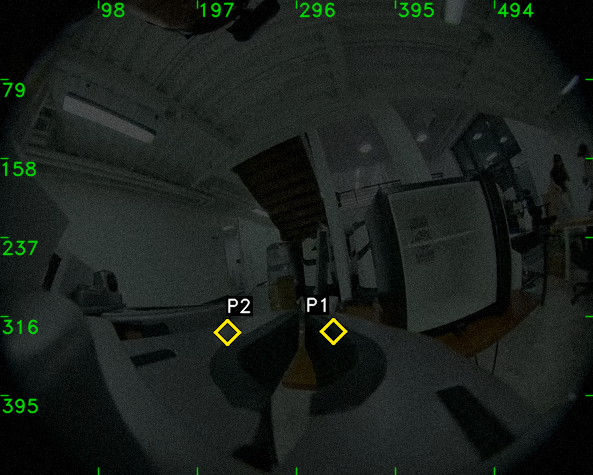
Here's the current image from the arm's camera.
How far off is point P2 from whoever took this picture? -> 5.2 cm
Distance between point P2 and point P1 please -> 4.7 cm
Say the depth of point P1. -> 5.4 cm
